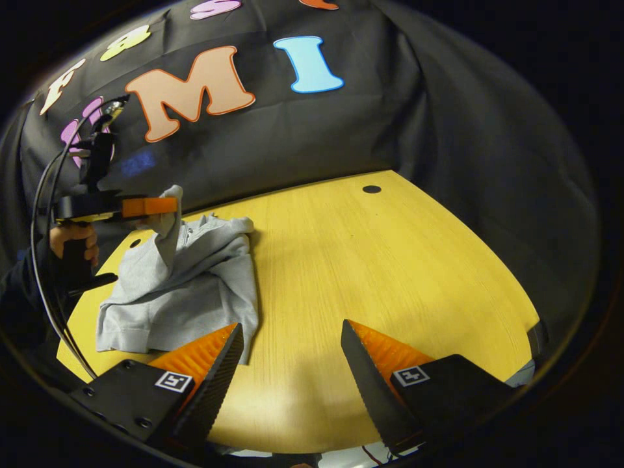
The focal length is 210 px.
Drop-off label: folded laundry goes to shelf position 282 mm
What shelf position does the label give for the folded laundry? The label gives a shelf position of 282 mm.
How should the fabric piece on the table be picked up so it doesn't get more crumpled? Pinch it gently by its edges and lift it slowly, smoothing out the folds as you go.
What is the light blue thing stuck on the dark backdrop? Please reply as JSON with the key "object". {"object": "letter I"}
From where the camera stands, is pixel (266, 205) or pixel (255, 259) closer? pixel (255, 259)
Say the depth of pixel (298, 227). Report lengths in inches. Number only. 19.0
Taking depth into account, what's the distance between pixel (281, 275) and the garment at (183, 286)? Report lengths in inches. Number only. 7.8
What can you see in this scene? I can see a grey garment on a yellow table, black and orange grippers, colourful letters on a dark cloth backdrop, and part of a person's hand.
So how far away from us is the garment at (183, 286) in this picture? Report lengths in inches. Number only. 13.3
